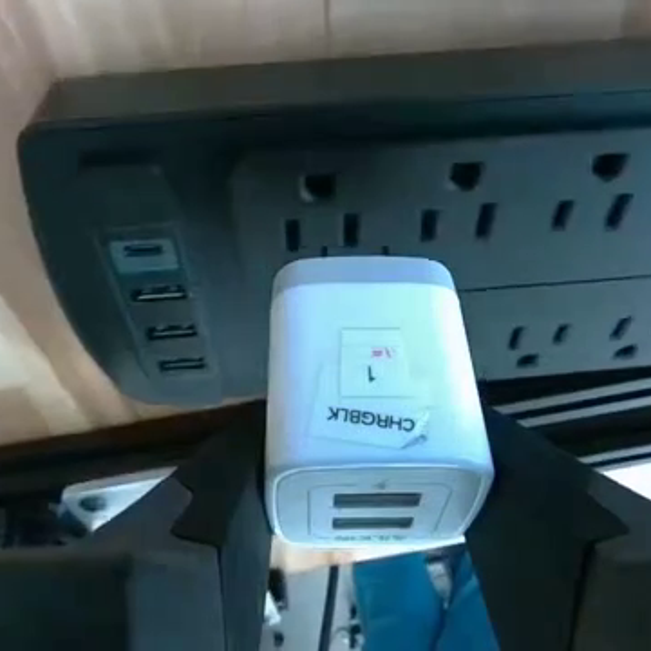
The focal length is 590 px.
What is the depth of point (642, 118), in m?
0.12
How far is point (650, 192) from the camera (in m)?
0.14
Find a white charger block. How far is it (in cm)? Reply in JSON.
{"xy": [377, 402], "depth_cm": 8.3}
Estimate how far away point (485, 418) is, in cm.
9.4
